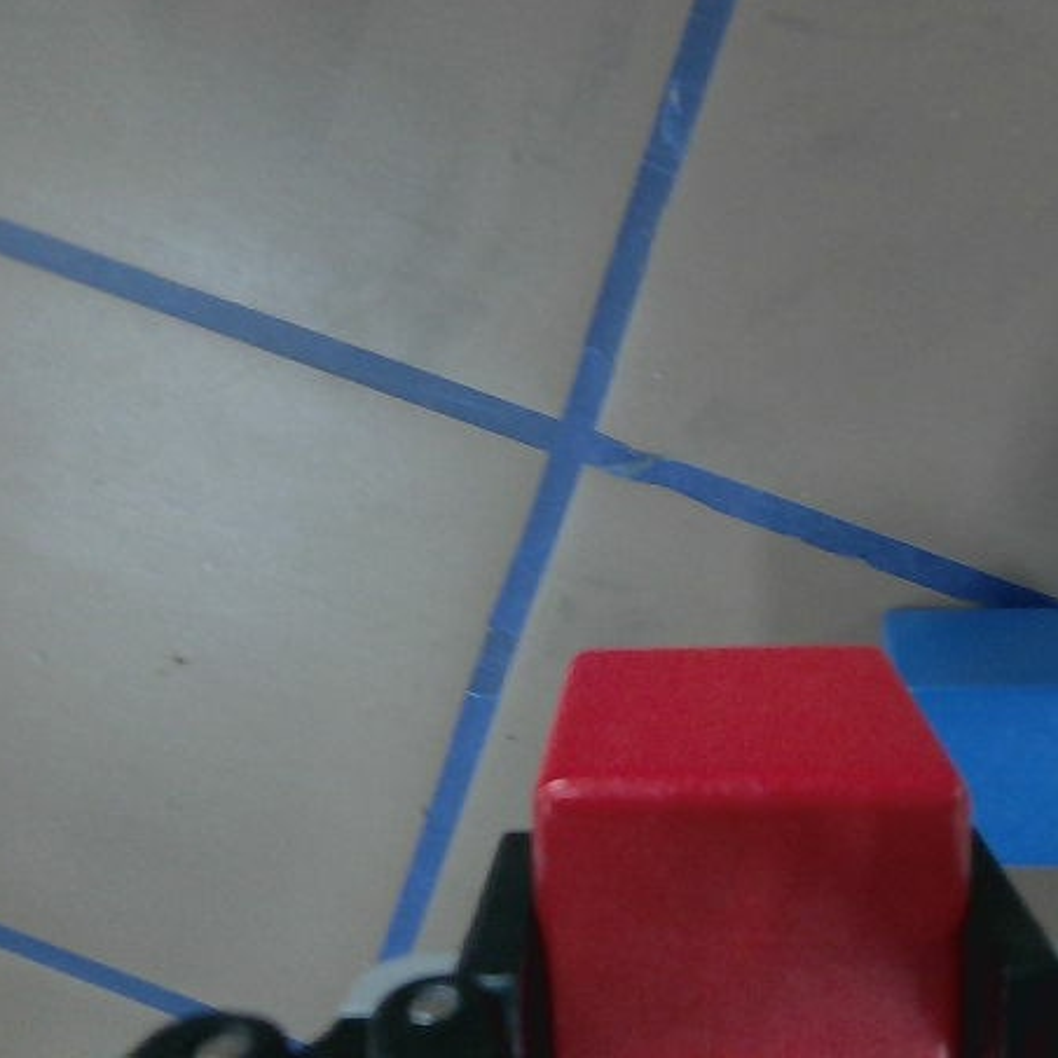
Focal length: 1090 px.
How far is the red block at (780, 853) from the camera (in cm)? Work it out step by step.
Physical span ≈ 5.1 cm
Opposite edges: (537, 853), (967, 853)
Apparent span = 967 - 537 = 430 px
Depth = focal length × physical span / apparent span = 1090 × 5.1 / 430 = 12.9 cm
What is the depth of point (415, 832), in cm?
34.3
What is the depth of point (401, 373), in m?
0.303
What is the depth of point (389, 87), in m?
0.283
